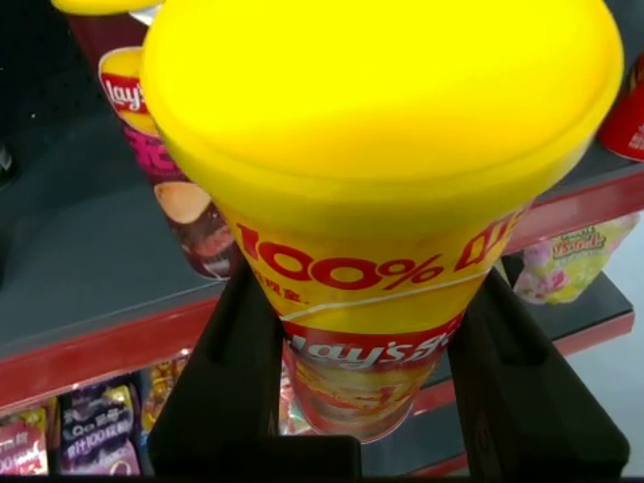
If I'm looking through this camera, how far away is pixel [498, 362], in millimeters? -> 79
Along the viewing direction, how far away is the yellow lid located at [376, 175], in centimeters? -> 4.7
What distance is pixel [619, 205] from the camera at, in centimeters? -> 38.7
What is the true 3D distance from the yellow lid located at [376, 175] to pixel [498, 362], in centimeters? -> 5.1
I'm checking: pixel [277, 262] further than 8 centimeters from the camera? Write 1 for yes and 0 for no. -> 0
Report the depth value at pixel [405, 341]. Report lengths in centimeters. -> 8.1
